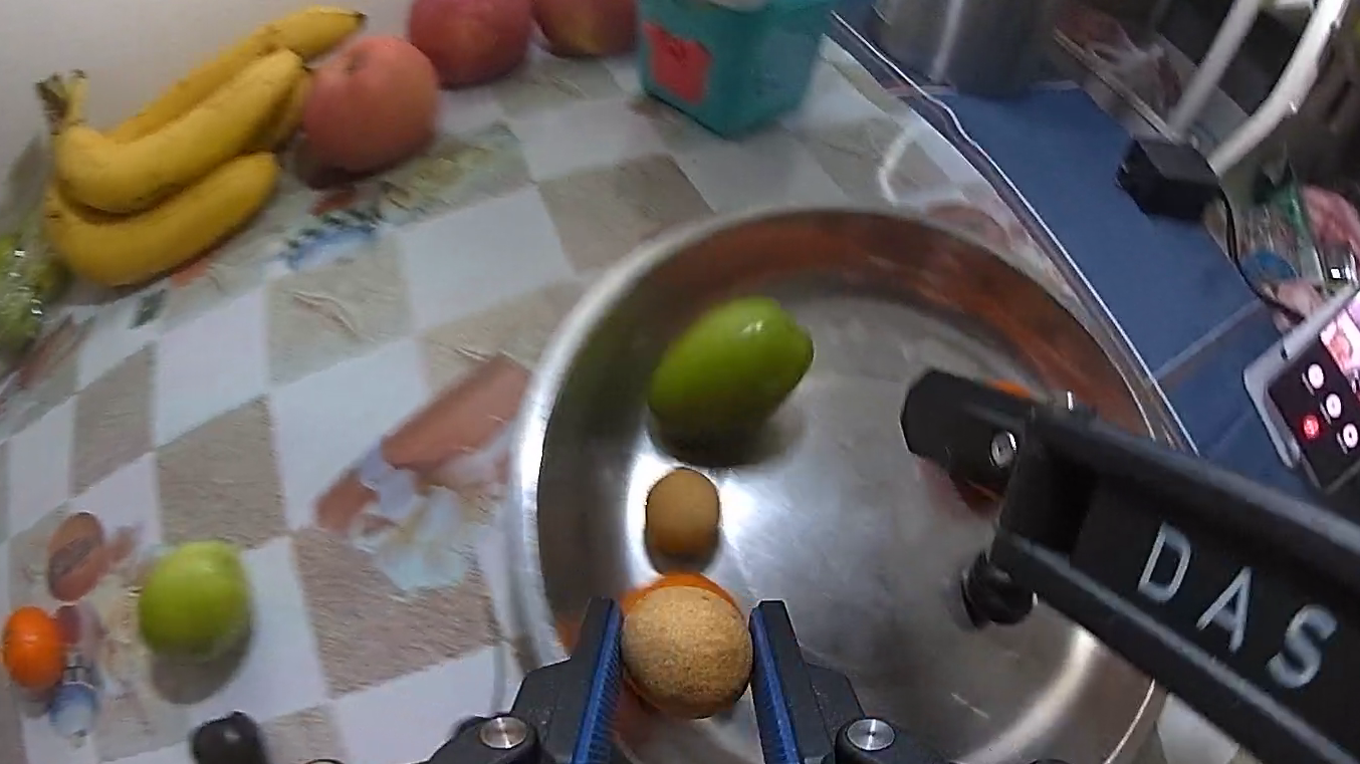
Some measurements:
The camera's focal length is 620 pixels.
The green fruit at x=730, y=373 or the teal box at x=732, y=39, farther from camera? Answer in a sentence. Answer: Of the green fruit at x=730, y=373 and the teal box at x=732, y=39, the more distant from the viewpoint is the teal box.
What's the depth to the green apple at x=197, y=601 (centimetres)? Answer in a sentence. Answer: The depth of the green apple at x=197, y=601 is 14.7 cm.
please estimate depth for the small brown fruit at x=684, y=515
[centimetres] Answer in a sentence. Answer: Along the camera's viewing axis, the small brown fruit at x=684, y=515 is 18.0 cm out.
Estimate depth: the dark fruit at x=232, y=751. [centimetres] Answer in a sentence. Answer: The dark fruit at x=232, y=751 sits 14.0 cm from the camera.
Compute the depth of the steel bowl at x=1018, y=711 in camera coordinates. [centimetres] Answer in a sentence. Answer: The steel bowl at x=1018, y=711 sits 17.6 cm from the camera.
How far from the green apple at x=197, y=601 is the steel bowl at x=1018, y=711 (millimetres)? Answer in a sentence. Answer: The straight-line distance between the steel bowl at x=1018, y=711 and the green apple at x=197, y=601 is 273 mm.
